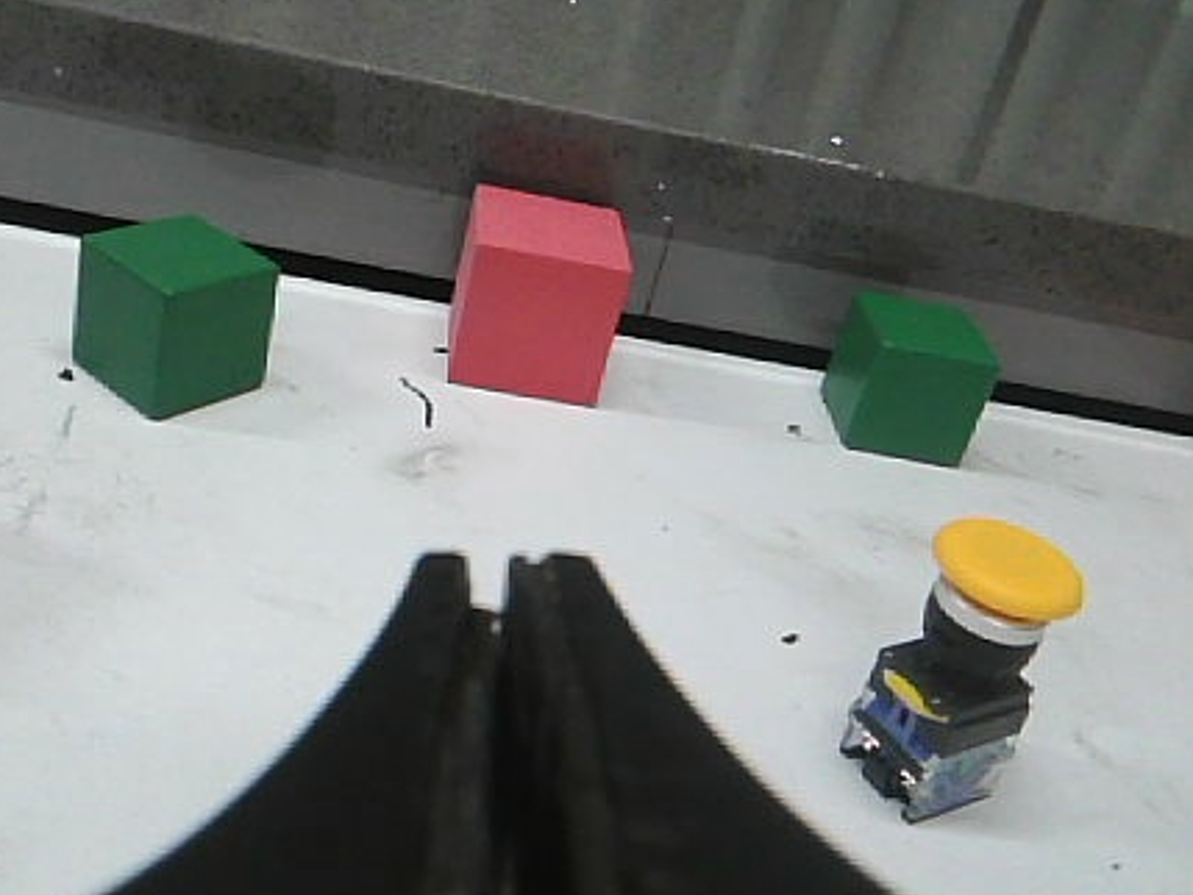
From the viewpoint of someone facing the lens, which side is the green cube near (x=173, y=312) on when compared to the yellow cap near (x=1002, y=568), left or right?
A. right
B. left
A
Suppose the green cube near (x=173, y=312) gets towed away from the yellow cap near (x=1002, y=568). Which side of the green cube near (x=173, y=312) is at the back, right or left?
A. right
B. left
A
If a level laser beam moves upward across the image from its bottom, which of the yellow cap near (x=1002, y=568) or the green cube near (x=173, y=312) does it cross first?
A. the yellow cap
B. the green cube
A
